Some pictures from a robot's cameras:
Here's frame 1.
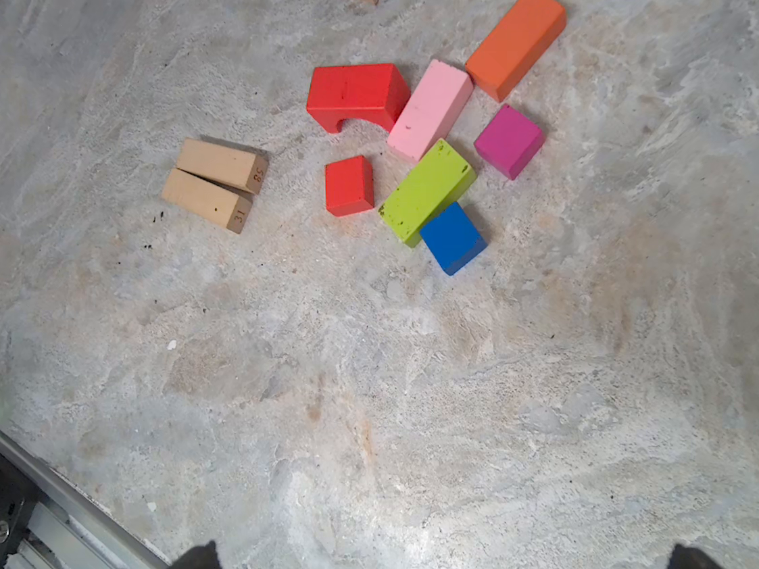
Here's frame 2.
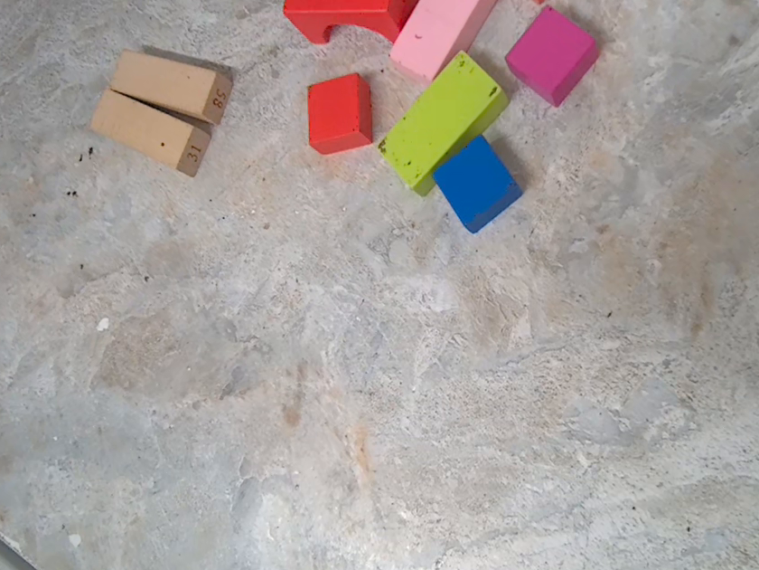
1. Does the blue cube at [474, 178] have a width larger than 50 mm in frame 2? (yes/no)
no
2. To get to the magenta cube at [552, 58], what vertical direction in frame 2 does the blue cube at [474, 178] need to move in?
up
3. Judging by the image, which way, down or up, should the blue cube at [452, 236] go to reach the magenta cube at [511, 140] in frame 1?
up
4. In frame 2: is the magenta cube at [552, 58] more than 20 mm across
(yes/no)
yes
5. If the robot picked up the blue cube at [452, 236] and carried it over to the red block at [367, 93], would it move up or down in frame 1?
up
